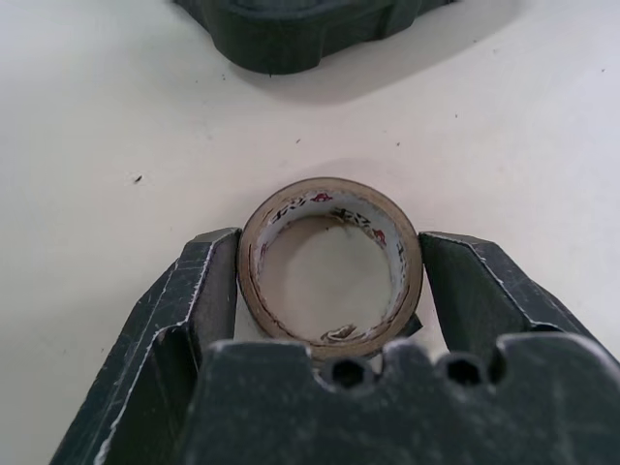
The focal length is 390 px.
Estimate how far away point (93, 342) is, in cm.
10.3
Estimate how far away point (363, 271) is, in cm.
11.3
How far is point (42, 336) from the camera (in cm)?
10.3
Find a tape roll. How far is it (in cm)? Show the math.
Position in the image: (350, 201)
Opposite edges: (238, 275), (421, 260)
Size in pixels = sqrt((421 - 238)**2 + (275 - 260)**2) = 184 px
Physical size ~ 4.6 cm
Depth = focal length * physical size / size in pixels = 390 * 4.6 / 184 = 9.7 cm
